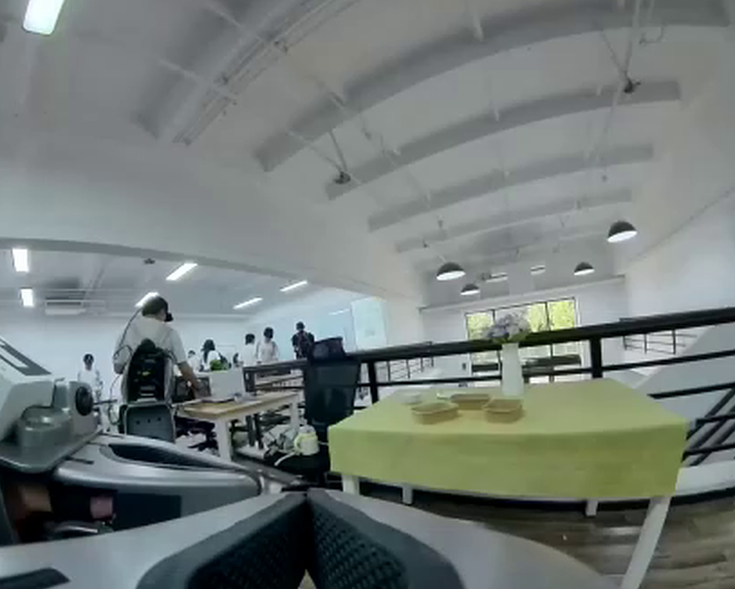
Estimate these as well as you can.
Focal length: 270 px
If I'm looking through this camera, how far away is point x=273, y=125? 9.2 feet
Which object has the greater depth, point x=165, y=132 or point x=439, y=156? point x=439, y=156
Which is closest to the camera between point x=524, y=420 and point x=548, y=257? point x=524, y=420
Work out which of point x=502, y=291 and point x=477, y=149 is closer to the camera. point x=477, y=149
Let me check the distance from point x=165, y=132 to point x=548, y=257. 24.3 feet
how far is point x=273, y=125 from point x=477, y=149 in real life 9.6 feet
